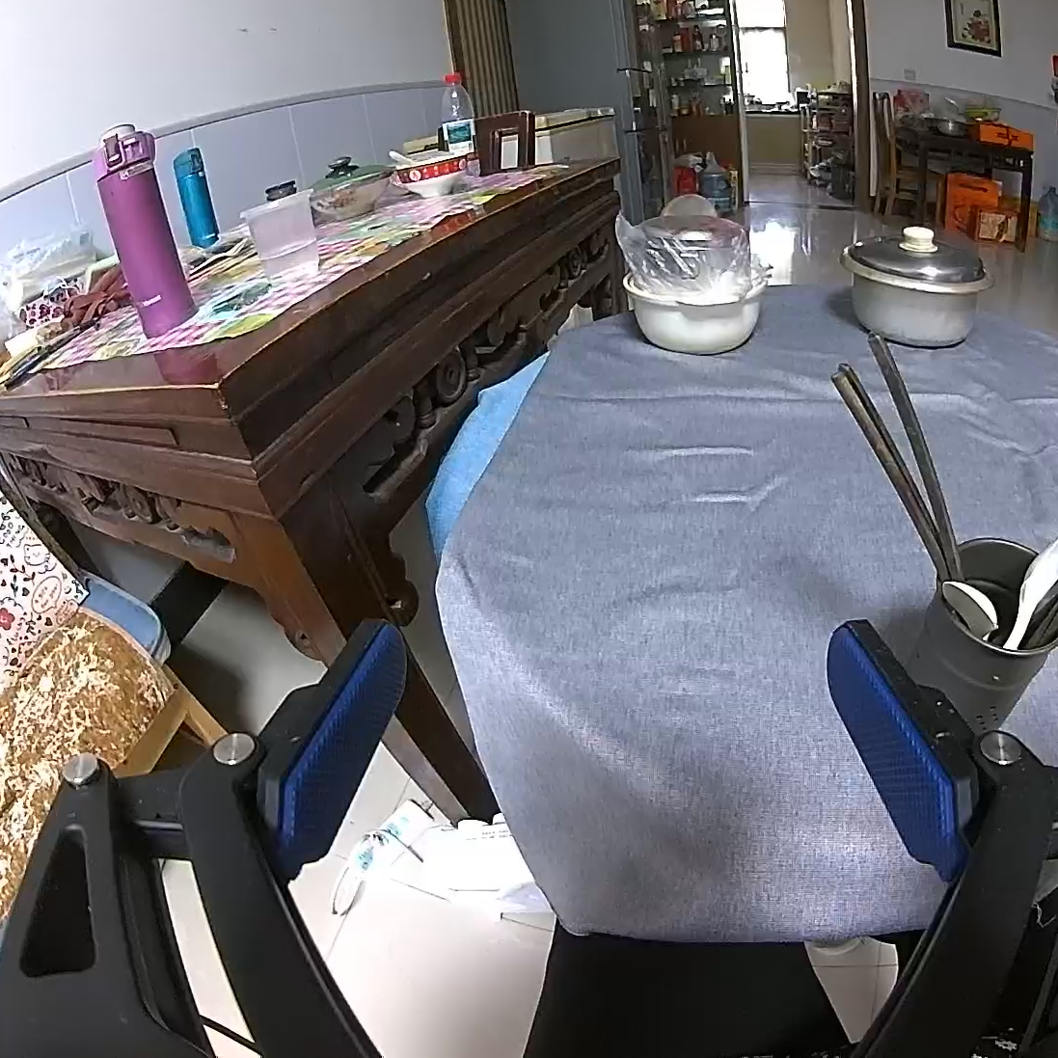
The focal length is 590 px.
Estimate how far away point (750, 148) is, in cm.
460.0
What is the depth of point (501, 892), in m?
0.586
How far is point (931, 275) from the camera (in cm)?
63.3
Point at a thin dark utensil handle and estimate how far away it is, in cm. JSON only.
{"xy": [840, 381], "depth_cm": 22.2}
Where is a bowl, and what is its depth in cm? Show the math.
Pixel: (685, 328)
Opposite edges: (634, 314), (757, 318)
Size in the image = sqrt((757 - 634)^2 + (318 - 314)^2) = 123 px
Physical size ≈ 15.2 cm
Depth = focal length * physical size / size in the image = 590 * 15.2 / 123 = 72.9 cm
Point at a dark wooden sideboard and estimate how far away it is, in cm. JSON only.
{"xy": [272, 454], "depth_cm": 36.6}
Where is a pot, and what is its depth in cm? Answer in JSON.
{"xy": [914, 284], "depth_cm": 63.1}
